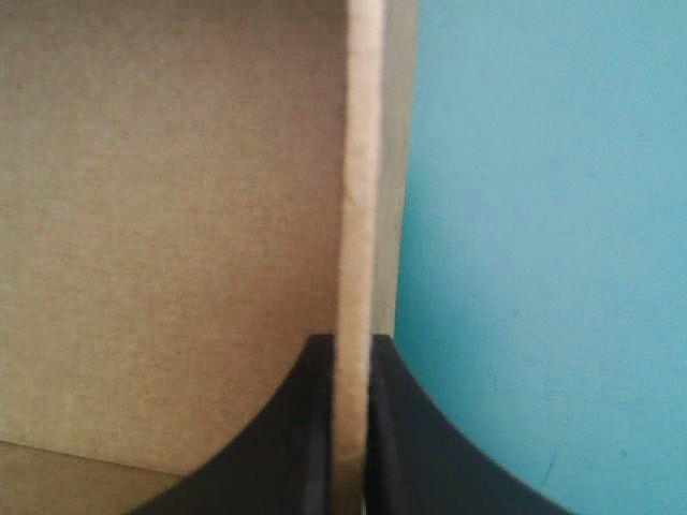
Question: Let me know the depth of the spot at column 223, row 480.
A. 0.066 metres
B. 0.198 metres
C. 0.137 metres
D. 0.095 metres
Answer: A.

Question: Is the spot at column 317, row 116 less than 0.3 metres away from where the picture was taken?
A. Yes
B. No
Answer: A.

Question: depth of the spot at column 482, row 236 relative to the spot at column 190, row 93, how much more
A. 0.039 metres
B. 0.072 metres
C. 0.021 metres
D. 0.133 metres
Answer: D.

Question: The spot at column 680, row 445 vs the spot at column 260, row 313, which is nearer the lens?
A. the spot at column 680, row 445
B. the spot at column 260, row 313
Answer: B.

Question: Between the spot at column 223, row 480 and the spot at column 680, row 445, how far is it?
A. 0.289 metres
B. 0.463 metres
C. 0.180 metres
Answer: A.

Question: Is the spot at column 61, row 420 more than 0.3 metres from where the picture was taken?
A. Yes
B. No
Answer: B.

